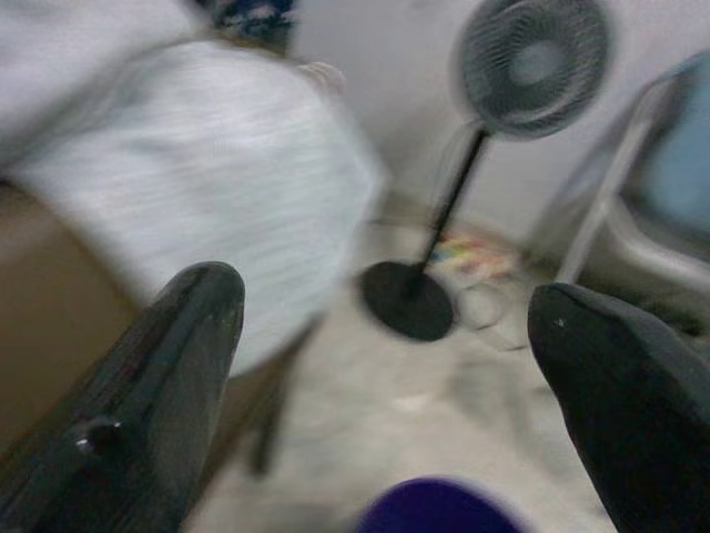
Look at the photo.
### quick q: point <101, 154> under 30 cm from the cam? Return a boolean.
True

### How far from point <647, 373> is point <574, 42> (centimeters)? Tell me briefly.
About 79.3 cm, straight-line.

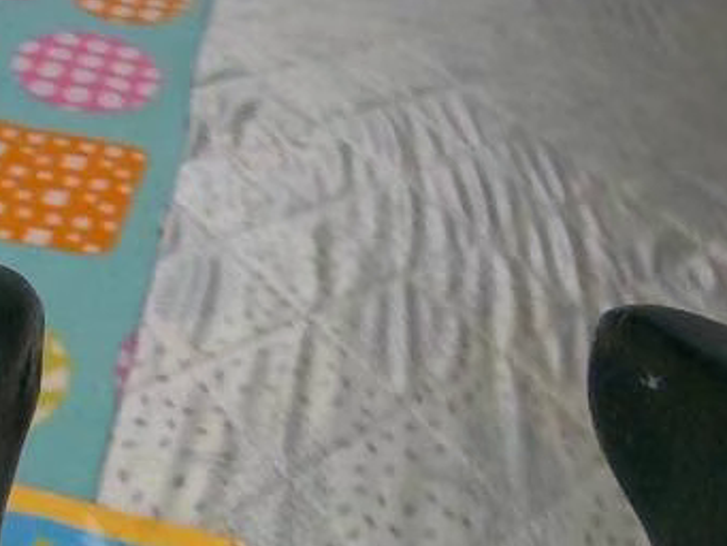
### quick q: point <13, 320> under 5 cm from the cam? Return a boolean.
False

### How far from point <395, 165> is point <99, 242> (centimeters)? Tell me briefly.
About 27.4 cm, straight-line.

